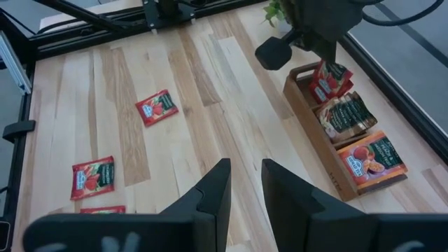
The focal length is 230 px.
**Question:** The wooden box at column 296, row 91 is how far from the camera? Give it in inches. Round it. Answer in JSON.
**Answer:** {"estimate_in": 17}

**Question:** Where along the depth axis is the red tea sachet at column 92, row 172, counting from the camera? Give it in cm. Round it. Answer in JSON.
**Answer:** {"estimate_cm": 41}

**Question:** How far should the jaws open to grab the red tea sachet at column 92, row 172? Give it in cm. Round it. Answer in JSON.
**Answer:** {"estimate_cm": 7}

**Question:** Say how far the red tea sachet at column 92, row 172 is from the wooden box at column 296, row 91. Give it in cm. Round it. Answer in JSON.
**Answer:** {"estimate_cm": 40}

